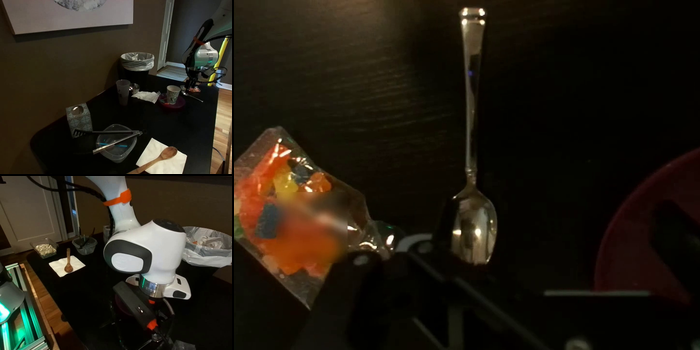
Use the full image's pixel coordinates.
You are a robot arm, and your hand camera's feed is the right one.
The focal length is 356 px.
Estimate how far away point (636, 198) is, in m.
0.216
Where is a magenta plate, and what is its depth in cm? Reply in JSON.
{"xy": [625, 233], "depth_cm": 23.0}
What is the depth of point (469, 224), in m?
0.226
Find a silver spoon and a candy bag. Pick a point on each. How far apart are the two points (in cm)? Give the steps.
Silver spoon: at (471, 112), depth ≈ 21.5 cm
Candy bag: at (286, 219), depth ≈ 22.5 cm
Offset in the image plane ≈ 13.5 cm
Depth offset = 22.5 − 21.5 = 1.0 cm
Distance = √(offset in the image plane² + depth offset²) = √(13.5² + 1.0²) = 13.5 cm
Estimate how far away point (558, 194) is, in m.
0.231
